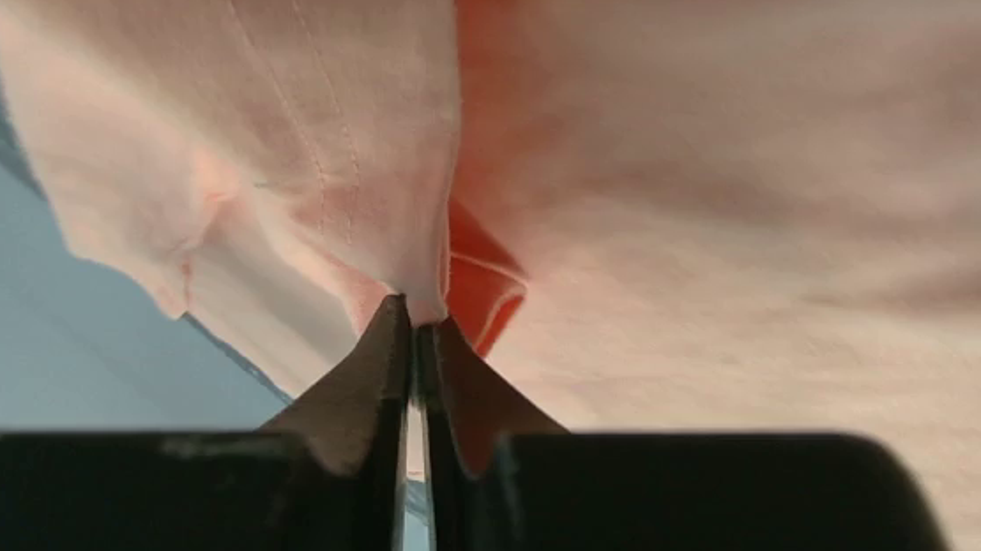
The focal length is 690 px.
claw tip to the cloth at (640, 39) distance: 8 centimetres.
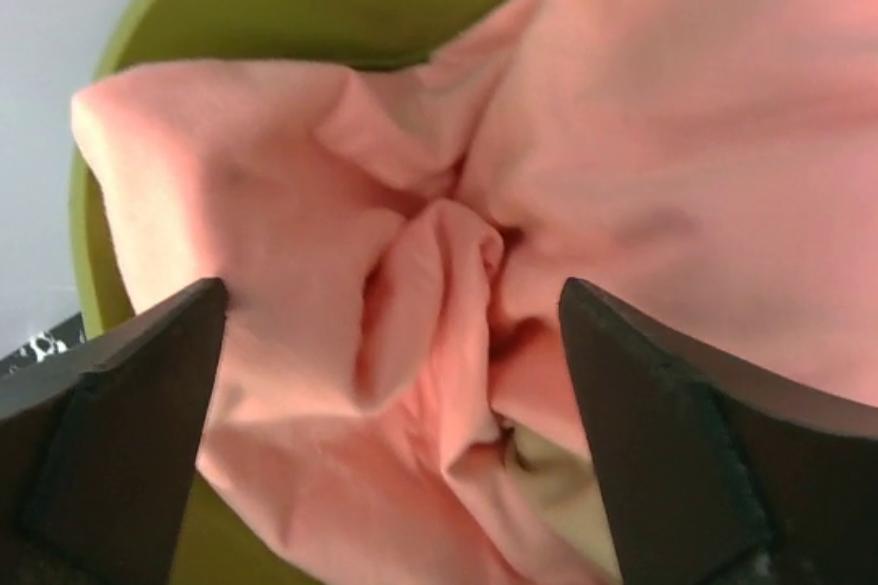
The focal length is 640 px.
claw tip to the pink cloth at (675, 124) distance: 10 centimetres.
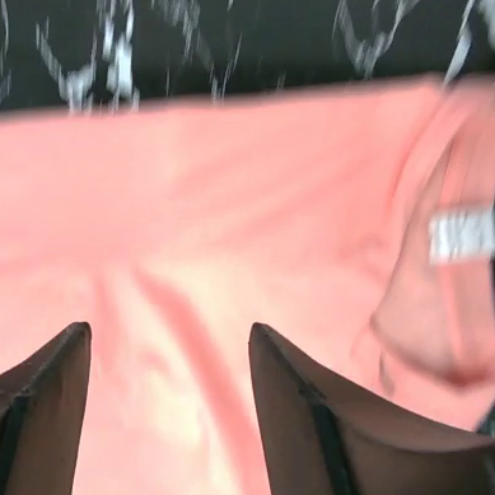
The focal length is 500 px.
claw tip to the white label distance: 21 centimetres.
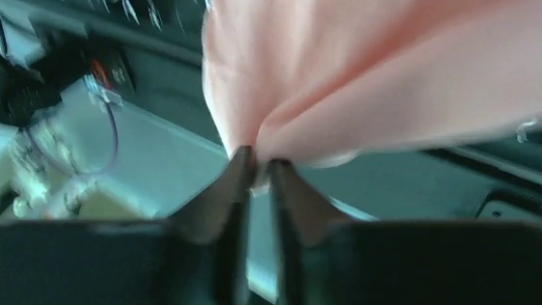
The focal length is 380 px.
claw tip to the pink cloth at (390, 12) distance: 12 centimetres.
